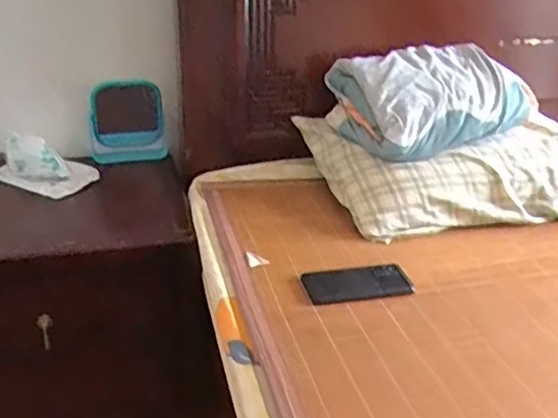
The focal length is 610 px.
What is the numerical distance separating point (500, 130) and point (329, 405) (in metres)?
0.671

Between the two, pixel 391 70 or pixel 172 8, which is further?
pixel 172 8

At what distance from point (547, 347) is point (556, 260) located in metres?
0.232

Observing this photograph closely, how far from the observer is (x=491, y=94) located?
3.650 ft

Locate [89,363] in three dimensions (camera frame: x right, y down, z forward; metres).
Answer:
(-0.333, 0.273, 1.070)

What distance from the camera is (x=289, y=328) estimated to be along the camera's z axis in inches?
32.46

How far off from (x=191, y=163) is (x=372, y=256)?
52.5cm

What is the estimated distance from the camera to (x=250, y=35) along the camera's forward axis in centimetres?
116.5

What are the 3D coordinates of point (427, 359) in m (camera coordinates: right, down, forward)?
(0.189, 0.192, 0.769)

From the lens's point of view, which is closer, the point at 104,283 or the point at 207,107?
the point at 104,283

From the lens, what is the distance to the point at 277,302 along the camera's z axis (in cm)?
87.3

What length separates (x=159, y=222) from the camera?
1420 mm

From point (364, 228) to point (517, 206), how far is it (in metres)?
0.285

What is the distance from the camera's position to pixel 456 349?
79.4 cm

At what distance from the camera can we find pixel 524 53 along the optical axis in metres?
1.322

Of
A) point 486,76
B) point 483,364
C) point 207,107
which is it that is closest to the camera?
point 483,364

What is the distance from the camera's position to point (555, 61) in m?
1.366

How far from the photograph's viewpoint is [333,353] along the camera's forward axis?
2.563ft

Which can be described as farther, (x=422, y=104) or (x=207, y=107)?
(x=207, y=107)

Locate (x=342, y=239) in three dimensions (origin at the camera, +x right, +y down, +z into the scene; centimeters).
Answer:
(10.8, 5.2, 103.8)

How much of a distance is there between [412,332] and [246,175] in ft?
1.692

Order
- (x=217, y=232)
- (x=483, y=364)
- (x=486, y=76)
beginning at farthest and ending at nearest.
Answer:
(x=486, y=76), (x=217, y=232), (x=483, y=364)

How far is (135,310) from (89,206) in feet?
0.904
